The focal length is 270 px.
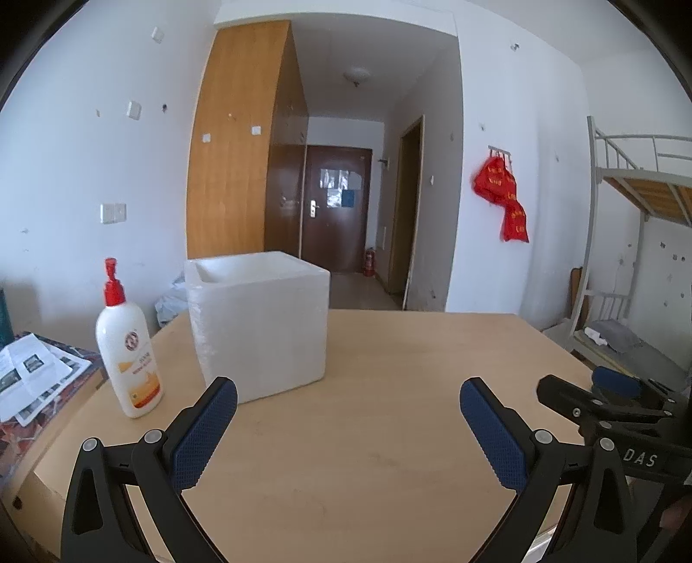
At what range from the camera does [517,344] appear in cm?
51.9

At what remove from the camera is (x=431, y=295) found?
6.634 ft

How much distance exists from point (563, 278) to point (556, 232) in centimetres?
43.1

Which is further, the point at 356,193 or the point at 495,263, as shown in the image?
the point at 356,193

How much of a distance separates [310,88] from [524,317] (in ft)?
10.979

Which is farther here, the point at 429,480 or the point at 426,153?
the point at 426,153

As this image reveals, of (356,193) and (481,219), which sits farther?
(356,193)

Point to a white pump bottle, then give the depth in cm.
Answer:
(128, 347), 22.4 cm

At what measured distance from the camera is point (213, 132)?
4.417 feet

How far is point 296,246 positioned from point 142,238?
2.547 meters

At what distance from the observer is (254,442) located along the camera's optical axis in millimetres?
250

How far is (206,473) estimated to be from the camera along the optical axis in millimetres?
197

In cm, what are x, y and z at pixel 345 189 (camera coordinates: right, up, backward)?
(-3.6, 171.6, -385.0)

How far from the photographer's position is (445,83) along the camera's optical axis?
148.0cm

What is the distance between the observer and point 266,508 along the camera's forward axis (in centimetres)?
17.5

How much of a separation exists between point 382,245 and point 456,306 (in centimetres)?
203.9

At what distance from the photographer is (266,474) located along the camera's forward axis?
212 millimetres

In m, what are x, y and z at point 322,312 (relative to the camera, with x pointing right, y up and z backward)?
(-0.032, -0.014, -0.336)

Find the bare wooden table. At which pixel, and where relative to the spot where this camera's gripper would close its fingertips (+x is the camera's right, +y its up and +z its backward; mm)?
(389, 347), offset (79, -50, -362)

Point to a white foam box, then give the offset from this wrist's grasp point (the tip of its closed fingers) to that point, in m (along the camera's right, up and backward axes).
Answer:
(260, 325), offset (-0.099, 0.008, -0.161)
